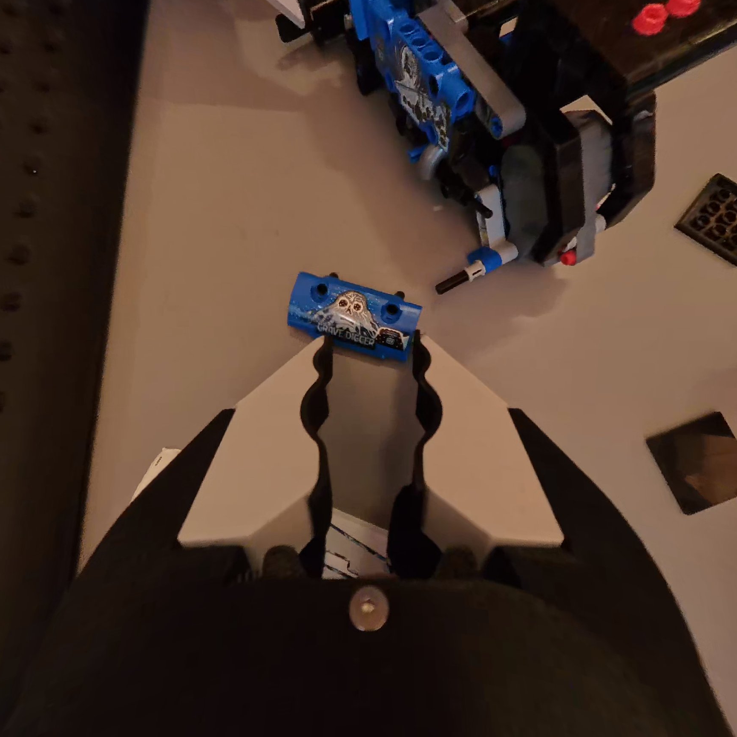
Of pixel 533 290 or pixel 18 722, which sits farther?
pixel 533 290

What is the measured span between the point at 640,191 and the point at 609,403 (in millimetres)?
84

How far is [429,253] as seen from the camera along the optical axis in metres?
0.164

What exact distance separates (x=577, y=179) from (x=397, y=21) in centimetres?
8.0

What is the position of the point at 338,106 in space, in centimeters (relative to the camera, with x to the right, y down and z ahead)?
(-1.6, -13.6, 17.9)

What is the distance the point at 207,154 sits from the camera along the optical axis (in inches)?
7.08

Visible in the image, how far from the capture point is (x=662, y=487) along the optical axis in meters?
0.141

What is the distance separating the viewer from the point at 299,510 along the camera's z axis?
6.8 cm

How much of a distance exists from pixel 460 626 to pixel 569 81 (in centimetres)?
12.9

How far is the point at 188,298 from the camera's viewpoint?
6.64 inches

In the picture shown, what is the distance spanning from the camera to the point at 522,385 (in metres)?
0.152

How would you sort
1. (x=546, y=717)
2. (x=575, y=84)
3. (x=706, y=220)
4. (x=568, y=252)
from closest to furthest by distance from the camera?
(x=546, y=717)
(x=575, y=84)
(x=568, y=252)
(x=706, y=220)

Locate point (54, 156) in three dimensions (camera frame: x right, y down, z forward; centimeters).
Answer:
(-14.6, -9.8, 16.2)

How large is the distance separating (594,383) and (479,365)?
0.050m

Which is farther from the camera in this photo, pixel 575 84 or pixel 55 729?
pixel 575 84

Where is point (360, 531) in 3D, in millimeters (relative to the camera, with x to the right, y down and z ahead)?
(-4, 69, 145)

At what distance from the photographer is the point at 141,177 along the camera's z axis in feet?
0.591

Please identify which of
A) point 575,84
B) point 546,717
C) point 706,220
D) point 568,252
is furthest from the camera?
point 706,220

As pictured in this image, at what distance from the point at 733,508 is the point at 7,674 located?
0.293 metres

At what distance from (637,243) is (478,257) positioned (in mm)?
76

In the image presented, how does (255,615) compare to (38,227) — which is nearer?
(255,615)

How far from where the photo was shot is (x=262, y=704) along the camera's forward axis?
0.133ft

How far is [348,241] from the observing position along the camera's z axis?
16.8 cm
